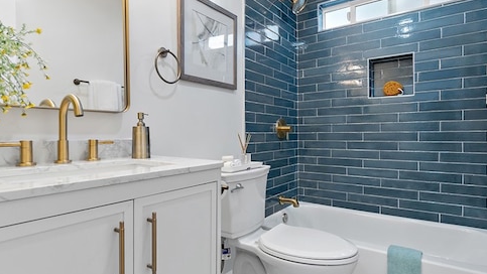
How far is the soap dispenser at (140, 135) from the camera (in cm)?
136.2
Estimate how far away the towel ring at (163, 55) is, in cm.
157.4
